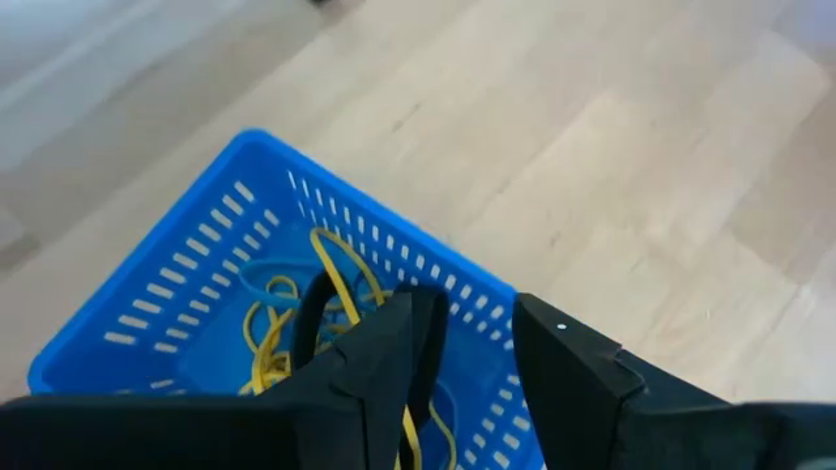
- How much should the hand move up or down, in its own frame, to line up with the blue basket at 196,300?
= down by 3.1 centimeters
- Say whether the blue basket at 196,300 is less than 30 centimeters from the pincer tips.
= yes
